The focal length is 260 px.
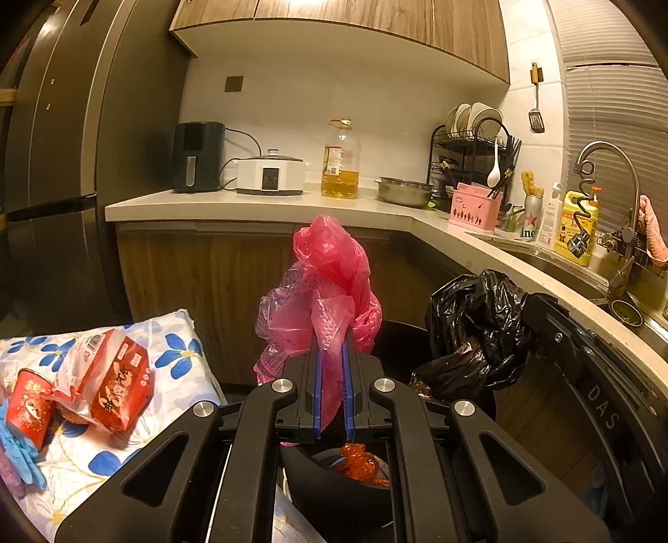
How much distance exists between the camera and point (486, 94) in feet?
3.090

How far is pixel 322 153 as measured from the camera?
1139 mm

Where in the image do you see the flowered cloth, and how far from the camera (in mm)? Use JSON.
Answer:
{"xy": [179, 376], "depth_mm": 280}

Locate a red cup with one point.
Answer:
(29, 405)

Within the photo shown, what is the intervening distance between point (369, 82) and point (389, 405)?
1396mm

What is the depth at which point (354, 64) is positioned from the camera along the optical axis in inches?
38.50

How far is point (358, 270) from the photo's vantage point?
0.127 m

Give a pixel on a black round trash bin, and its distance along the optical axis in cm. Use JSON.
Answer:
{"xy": [401, 334], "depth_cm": 32.0}

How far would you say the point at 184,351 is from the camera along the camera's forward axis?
1.066 ft

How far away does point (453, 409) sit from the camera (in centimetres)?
6.4

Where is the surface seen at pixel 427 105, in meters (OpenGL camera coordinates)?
(0.510, 0.900, -1.098)

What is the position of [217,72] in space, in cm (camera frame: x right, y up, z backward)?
(-57.2, 100.1, -89.4)

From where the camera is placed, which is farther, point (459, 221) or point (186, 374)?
point (459, 221)

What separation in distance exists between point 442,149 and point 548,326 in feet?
4.453

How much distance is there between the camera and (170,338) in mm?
344

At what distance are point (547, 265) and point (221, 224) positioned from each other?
3.277 ft

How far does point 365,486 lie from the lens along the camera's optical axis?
12.2cm

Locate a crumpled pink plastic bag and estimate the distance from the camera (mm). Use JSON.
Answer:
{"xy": [330, 288], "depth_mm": 127}

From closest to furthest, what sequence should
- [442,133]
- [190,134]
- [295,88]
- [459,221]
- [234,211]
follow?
[234,211], [459,221], [190,134], [295,88], [442,133]

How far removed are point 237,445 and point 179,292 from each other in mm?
826

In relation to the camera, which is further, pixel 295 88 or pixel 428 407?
pixel 295 88
